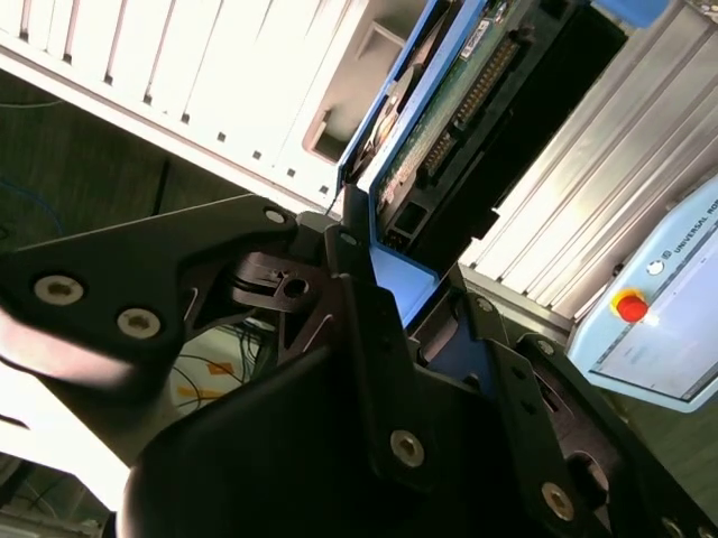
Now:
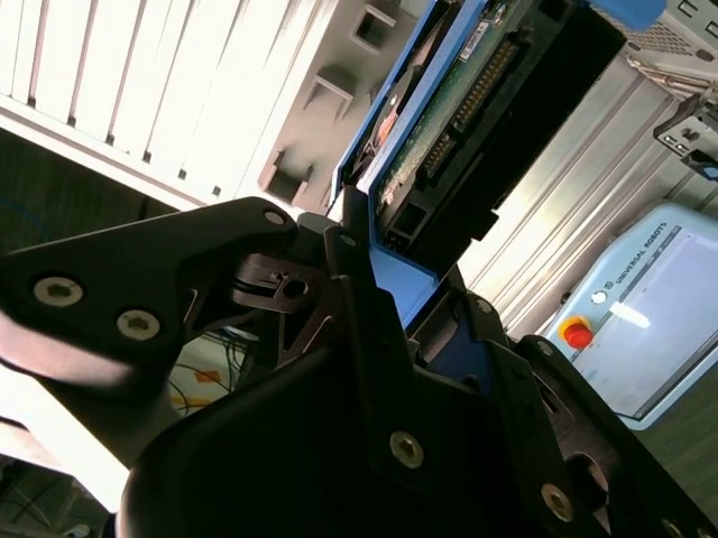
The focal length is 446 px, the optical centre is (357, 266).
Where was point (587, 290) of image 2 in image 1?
[642, 261]
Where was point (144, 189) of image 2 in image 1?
[182, 153]
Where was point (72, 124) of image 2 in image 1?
[108, 83]
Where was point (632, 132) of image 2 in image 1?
[698, 90]
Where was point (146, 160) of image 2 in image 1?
[184, 121]
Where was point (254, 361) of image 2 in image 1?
[270, 352]
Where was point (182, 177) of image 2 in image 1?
[221, 140]
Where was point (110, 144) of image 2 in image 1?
[147, 103]
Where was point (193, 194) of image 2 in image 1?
[232, 158]
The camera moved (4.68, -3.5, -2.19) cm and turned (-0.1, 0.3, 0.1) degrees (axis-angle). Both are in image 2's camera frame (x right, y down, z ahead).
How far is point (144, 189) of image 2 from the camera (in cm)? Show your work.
Match in image 1: (182, 153)
Lens distortion: small
Without the rotation = (182, 153) rotated by (0.1, -0.3, -0.1) degrees = (179, 152)
Disparity in y = 152 - 189 = -37 px
Pixels from centre = 152 - 266 = -114 px
Depth = (focal length × move down - pixels from centre × move ahead) / disparity = (446 × (-3.5) - (-114) × (-2.19)) / (-37) = (-1561 - 249.66) / (-37) = -1810.66 / (-37) = 48.9 cm
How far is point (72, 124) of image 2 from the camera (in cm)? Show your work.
Match in image 1: (108, 83)
Lens distortion: small
Without the rotation = (108, 83) rotated by (0.1, -0.3, -0.1) degrees = (104, 82)
Disparity in y = 82 - 124 = -42 px
Pixels from centre = 82 - 266 = -184 px
Depth = (focal length × move down - pixels from centre × move ahead) / disparity = (446 × (-3.5) - (-184) × (-2.19)) / (-42) = (-1561 - 402.96) / (-42) = -1963.96 / (-42) = 46.8 cm
